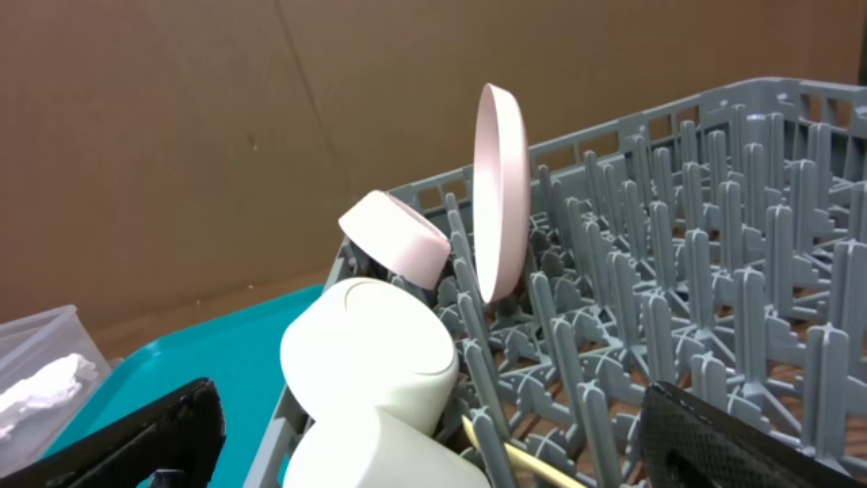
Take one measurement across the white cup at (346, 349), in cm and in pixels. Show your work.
True size ≈ 11.0 cm
Endpoints: (282, 342), (457, 363)
Apparent size = sqrt((457 - 282)^2 + (363 - 342)^2) = 176 px
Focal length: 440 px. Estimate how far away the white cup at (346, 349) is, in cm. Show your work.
Distance from the camera = focal length * true size / apparent size = 440 * 11.0 / 176 = 27.5 cm
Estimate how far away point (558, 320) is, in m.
0.246
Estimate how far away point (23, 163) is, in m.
0.614
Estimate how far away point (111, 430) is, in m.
0.069
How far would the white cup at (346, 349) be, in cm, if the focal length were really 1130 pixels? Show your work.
Distance from the camera = focal length * true size / apparent size = 1130 * 11.0 / 176 = 70.6 cm
